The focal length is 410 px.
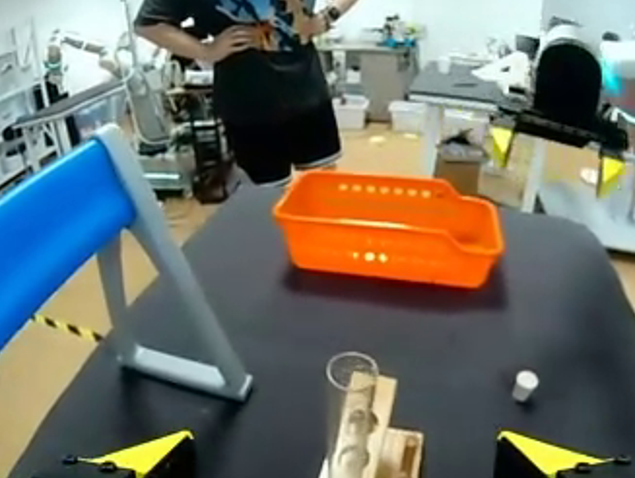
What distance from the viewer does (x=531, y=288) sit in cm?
50.8

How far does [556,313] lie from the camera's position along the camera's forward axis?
46.2 centimetres

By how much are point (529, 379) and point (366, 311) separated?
0.21 meters

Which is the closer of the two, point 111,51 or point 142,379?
point 142,379

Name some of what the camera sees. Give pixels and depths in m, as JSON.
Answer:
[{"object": "tube", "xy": [350, 395], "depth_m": 0.156}]

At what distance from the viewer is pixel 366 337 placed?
45.4 cm

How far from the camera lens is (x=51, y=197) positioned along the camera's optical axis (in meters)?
0.22

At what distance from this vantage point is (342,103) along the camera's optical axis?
3.65 m

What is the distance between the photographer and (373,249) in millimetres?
511

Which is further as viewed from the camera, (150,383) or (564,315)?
(564,315)

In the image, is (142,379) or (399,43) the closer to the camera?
(142,379)

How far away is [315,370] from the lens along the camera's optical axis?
416mm

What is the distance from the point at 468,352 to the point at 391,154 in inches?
112.83

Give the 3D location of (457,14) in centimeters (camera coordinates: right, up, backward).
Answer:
(162.4, 278.0, -428.3)

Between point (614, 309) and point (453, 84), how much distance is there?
1.61 m

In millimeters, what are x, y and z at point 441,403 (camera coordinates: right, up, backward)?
(121, -159, -368)

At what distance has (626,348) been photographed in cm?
39.8

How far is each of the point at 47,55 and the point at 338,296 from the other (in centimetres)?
274.0
